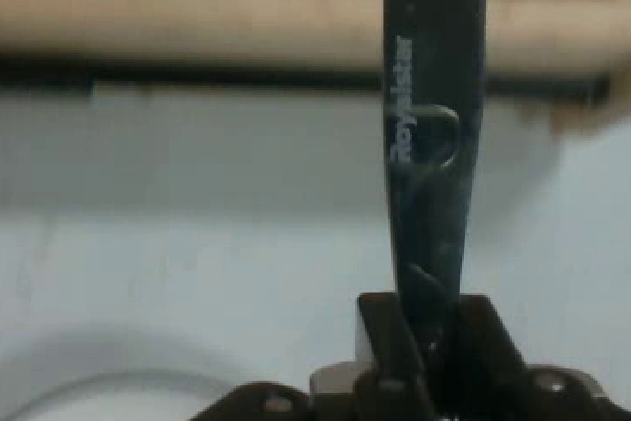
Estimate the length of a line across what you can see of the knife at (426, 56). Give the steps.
True size ~ 1.6 cm
Edge pixels: (385, 56), (485, 56)
Size in pixels = 485 - 385 = 100 px
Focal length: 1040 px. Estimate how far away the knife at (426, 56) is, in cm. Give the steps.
Depth = focal length * true size / size in pixels = 1040 * 1.6 / 100 = 16.6 cm
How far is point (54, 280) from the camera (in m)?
0.414
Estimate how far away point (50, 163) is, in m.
0.422
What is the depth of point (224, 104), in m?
0.431
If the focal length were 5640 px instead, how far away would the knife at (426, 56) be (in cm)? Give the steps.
Depth = focal length * true size / size in pixels = 5640 * 1.6 / 100 = 90.2 cm
